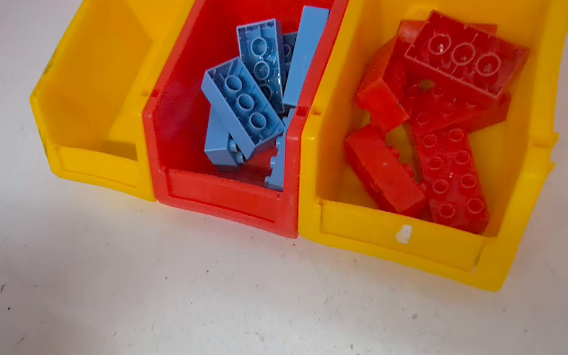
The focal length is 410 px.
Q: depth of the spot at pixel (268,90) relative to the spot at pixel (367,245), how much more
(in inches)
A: approximately 3.3 inches
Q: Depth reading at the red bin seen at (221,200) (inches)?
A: approximately 11.4 inches
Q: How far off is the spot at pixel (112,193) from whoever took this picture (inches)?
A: approximately 14.5 inches
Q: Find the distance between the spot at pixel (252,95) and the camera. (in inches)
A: approximately 12.6 inches
